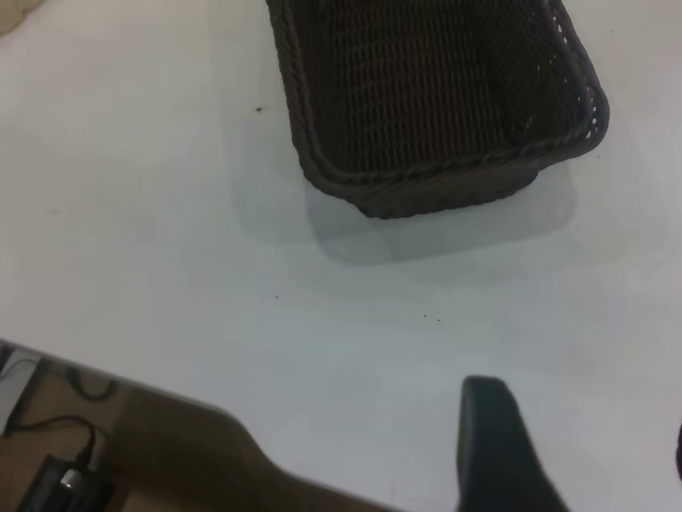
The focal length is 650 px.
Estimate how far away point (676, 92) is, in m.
0.531
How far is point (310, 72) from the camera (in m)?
0.441
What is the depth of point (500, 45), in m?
0.512
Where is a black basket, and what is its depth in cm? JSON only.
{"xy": [448, 187], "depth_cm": 39.7}
